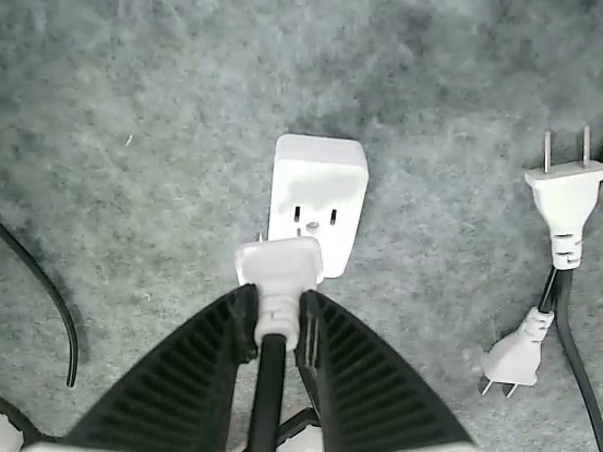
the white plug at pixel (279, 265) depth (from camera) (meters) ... 0.14
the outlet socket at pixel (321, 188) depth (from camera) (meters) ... 0.16
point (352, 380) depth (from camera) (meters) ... 0.10
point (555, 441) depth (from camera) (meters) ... 0.26
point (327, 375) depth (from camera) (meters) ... 0.10
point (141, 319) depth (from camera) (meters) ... 0.22
